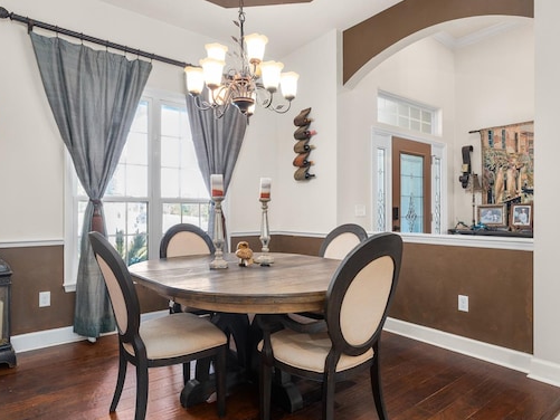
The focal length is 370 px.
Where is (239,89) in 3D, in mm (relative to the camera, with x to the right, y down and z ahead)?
(-254, -766, 2395)

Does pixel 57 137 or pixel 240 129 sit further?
pixel 240 129

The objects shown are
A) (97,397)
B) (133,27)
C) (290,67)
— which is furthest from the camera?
(290,67)

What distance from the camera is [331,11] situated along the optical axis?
3.54 m

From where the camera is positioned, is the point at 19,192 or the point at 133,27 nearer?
the point at 19,192

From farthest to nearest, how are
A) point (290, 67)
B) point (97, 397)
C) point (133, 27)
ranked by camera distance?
point (290, 67) → point (133, 27) → point (97, 397)

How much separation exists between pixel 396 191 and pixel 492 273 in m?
1.86

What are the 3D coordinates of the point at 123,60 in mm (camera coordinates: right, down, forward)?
(-1396, -1333, 3397)

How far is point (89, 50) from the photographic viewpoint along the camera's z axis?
127 inches

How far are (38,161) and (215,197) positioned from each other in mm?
1902

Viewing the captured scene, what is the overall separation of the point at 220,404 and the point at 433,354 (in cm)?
176

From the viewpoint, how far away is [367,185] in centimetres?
410

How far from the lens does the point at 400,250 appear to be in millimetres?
1681

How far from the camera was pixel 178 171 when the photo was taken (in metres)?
3.86

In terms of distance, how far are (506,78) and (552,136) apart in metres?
3.06

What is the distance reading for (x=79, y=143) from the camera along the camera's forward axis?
3.14 metres

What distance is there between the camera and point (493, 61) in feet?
16.2

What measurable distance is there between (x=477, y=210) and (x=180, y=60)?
419cm

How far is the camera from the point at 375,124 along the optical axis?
4.19 m

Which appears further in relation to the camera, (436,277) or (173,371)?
(436,277)

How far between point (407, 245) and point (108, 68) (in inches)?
121

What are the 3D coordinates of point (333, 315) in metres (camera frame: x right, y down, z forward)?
(0.23, 0.44, 1.54)

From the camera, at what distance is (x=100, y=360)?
2.78 metres
